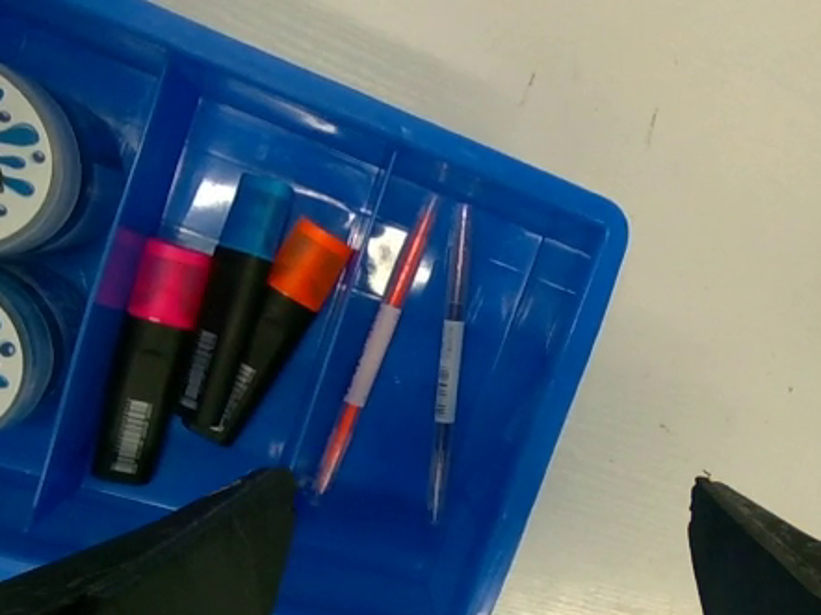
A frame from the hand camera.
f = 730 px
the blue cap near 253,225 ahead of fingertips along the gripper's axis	167 mm.
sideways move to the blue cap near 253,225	Left by 104 mm.
